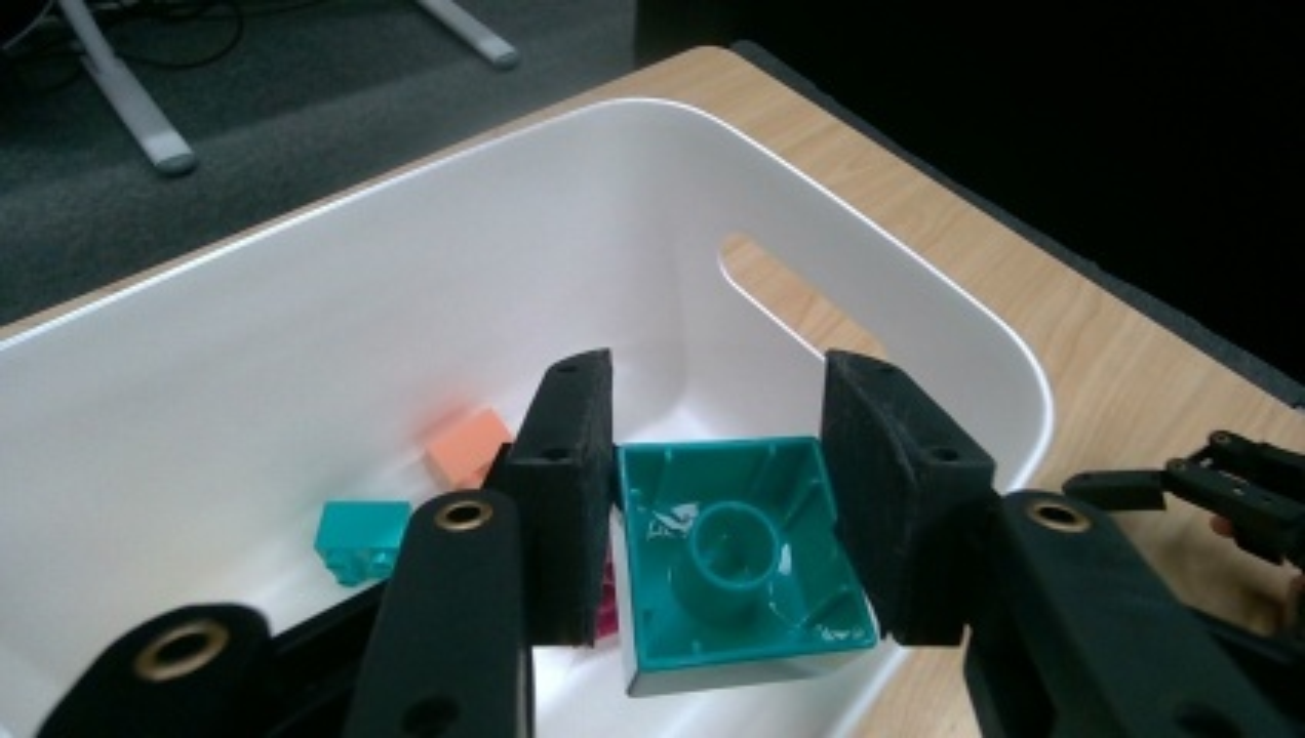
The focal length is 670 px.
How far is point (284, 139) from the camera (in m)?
1.399
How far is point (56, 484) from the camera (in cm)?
17.5
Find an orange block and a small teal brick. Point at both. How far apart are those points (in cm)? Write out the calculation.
Orange block: at (469, 447), depth ≈ 27.3 cm
Small teal brick: at (367, 539), depth ≈ 24.5 cm
Offset in the image plane ≈ 4.3 cm
Depth offset = 27.3 − 24.5 = 2.8 cm
Total distance = √(offset in the image plane² + depth offset²) = √(4.3² + 2.8²) = 5.1 cm
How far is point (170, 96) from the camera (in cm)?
143.4
